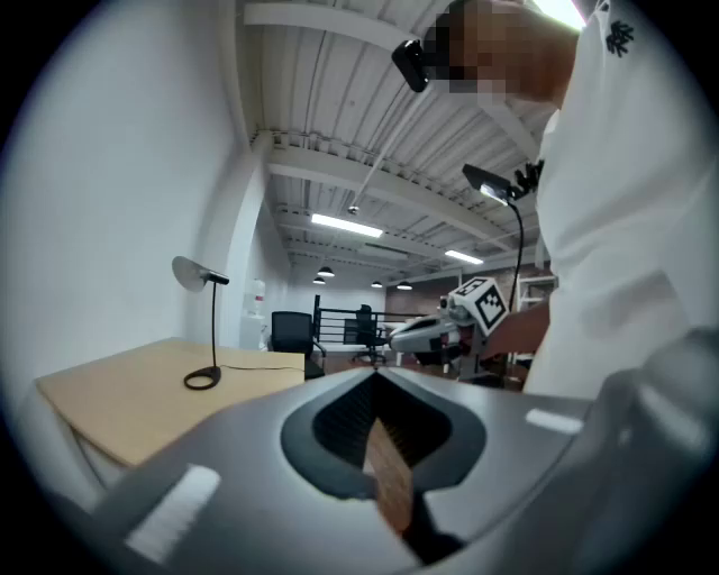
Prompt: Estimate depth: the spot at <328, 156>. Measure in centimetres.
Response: 172.6 centimetres

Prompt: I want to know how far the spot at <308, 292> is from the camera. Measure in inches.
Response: 173.9 inches

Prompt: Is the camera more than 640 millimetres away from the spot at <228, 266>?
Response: Yes

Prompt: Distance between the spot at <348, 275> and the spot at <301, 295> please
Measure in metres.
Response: 1.403 metres

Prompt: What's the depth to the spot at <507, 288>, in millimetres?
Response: 3424 millimetres

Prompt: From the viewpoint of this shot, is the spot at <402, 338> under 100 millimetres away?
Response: No

